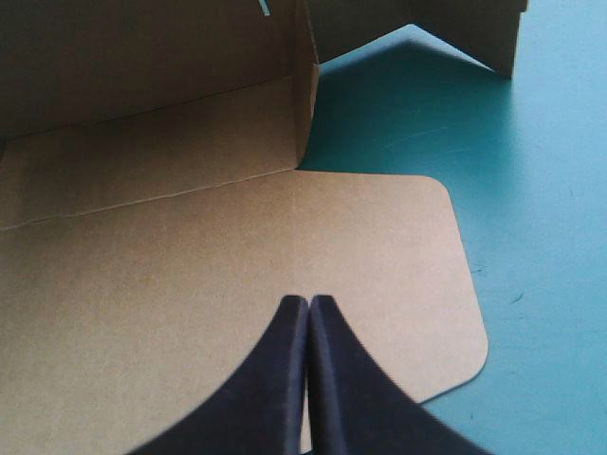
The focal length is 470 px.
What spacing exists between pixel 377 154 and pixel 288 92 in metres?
0.10

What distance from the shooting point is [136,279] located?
1.017 ft

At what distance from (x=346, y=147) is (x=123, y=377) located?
20.3 centimetres

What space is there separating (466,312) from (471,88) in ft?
0.55

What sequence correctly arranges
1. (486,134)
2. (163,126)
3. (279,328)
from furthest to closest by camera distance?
(163,126) > (486,134) > (279,328)

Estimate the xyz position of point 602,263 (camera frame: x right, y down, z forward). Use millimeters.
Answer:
(151, 30, 238)

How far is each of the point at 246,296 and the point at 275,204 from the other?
67mm

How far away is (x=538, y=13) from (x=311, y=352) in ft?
1.17

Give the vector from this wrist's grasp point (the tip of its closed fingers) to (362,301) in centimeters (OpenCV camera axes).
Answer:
(3.2, 2.1, 13.6)

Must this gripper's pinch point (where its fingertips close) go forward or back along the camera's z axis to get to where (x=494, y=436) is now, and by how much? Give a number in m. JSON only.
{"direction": "forward", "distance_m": 0.087}

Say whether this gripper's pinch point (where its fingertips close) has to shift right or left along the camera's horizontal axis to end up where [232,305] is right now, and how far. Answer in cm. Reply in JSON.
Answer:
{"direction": "left", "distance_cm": 4.3}

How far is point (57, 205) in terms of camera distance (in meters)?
0.37

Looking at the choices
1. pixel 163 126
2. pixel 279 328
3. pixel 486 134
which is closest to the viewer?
pixel 279 328

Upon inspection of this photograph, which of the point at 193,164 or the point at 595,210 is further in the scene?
the point at 193,164

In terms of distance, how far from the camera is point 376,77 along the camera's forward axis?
0.36m

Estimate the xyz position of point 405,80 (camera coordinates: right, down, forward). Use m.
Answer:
(0.078, -0.094, 0.354)

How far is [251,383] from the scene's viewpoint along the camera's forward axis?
0.08 meters

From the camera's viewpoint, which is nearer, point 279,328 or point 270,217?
point 279,328

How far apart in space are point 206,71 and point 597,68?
27.5 centimetres

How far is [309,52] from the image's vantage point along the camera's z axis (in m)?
0.29

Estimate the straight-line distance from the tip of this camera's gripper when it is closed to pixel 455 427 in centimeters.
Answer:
13.5

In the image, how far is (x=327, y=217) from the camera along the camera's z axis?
0.30 meters

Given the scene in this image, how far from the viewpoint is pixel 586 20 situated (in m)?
0.34

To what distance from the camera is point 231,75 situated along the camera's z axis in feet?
1.24

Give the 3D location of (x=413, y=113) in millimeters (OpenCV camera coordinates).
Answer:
(79, -65, 333)

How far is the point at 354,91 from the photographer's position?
36.2cm

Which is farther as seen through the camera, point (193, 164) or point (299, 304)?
point (193, 164)
